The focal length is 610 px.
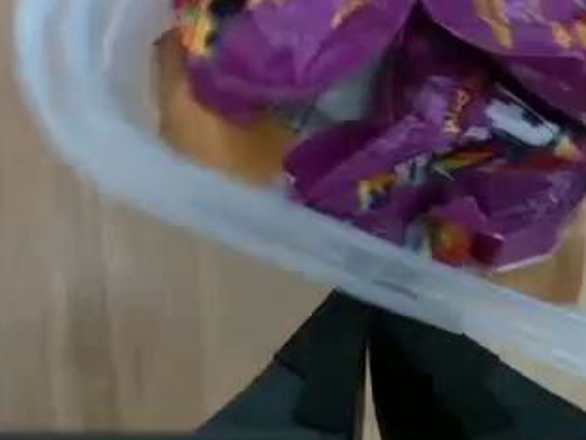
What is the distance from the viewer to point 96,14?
0.135 metres

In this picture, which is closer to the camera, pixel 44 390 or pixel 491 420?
pixel 491 420

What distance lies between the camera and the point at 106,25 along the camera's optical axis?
0.136 m

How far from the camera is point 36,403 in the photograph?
11.8cm

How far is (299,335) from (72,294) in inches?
2.41

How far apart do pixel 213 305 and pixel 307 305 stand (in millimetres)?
20

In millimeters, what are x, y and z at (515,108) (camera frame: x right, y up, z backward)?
(40, 20, -107)

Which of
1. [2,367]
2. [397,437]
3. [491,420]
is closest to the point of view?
[491,420]

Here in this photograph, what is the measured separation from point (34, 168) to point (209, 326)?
4.9 cm

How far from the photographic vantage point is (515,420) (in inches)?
2.32

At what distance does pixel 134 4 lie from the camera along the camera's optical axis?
5.41 inches

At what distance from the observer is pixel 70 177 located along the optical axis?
0.422ft

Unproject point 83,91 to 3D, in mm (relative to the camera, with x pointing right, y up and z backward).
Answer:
(-44, 27, -130)

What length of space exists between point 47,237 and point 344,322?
0.228 ft

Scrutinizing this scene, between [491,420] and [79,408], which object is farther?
[79,408]

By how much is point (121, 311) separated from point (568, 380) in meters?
0.103

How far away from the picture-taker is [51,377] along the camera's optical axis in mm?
120

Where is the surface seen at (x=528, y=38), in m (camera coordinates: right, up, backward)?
(0.039, 0.030, -0.099)

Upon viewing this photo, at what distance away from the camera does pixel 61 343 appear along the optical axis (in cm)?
12.2

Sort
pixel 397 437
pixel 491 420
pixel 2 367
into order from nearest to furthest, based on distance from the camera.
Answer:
pixel 491 420 → pixel 397 437 → pixel 2 367

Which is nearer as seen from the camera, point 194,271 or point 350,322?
point 350,322

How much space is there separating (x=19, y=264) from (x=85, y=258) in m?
0.012

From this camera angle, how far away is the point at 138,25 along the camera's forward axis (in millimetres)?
137
